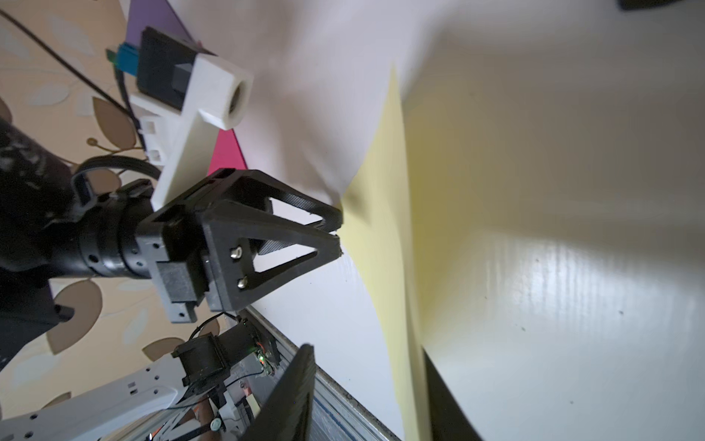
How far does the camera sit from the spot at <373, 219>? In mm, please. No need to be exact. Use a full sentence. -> The distance between the lens and the spot at <373, 219> is 168 mm.
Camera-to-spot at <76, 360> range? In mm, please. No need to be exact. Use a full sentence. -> In this image, the depth of the spot at <76, 360> is roughly 606 mm.
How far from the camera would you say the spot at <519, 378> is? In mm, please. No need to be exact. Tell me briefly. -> The depth at the spot at <519, 378> is 134 mm.
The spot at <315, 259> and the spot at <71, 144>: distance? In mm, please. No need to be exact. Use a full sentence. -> A straight line from the spot at <315, 259> to the spot at <71, 144> would be 739 mm long.
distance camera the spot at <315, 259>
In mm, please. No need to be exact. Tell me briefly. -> The spot at <315, 259> is at a depth of 172 mm.
